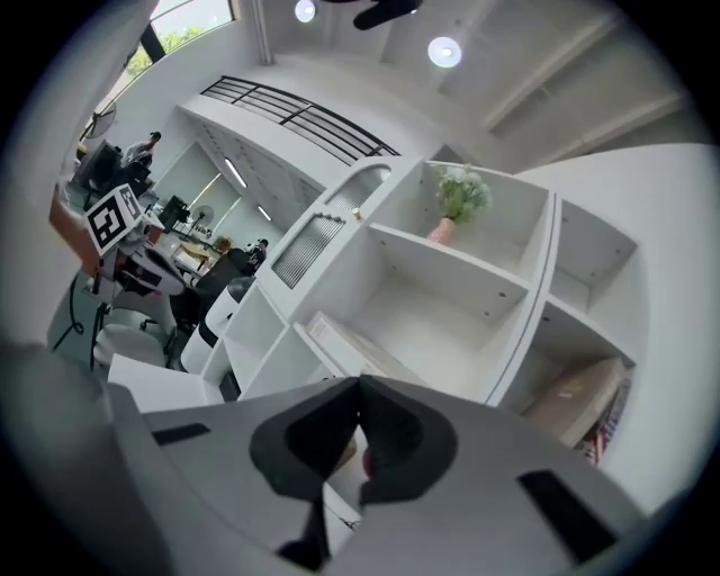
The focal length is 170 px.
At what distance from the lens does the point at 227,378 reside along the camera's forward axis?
522mm

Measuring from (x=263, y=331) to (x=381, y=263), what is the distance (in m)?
0.546

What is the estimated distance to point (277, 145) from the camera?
1701mm

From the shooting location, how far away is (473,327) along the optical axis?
42.3cm

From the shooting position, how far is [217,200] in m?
4.308

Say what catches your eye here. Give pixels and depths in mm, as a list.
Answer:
- pale slab (349, 344): 310 mm

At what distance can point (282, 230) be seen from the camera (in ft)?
17.369

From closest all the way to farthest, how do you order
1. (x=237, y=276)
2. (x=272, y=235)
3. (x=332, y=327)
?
(x=332, y=327), (x=237, y=276), (x=272, y=235)

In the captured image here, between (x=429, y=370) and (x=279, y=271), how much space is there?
526 mm

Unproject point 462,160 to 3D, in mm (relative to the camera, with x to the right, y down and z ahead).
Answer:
(1950, -2465, 2483)

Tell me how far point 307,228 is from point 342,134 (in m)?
2.629

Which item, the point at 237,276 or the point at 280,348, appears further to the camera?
the point at 237,276

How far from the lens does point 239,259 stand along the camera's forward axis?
5.315 feet

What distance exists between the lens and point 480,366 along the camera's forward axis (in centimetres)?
28.7

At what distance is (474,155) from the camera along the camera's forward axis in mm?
2435

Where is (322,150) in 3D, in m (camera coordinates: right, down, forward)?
(-0.493, -1.798, 1.802)

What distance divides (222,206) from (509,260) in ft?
23.031

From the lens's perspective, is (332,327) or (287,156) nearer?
(332,327)
